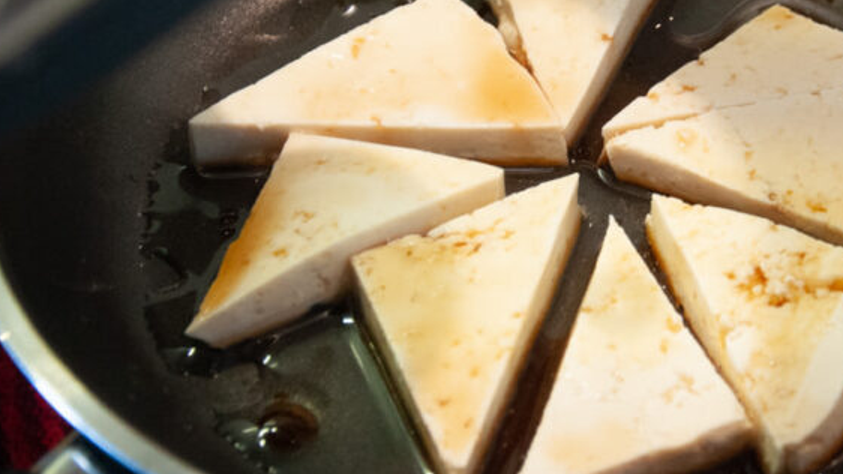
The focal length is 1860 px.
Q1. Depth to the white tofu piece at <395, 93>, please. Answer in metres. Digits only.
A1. 0.37

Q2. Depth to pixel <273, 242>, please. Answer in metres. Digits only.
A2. 0.35

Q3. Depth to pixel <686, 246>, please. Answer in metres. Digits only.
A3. 0.35

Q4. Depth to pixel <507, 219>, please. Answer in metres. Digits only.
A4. 0.35

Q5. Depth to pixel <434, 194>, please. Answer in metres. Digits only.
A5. 0.36

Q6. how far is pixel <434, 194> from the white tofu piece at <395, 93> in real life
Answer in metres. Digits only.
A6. 0.03

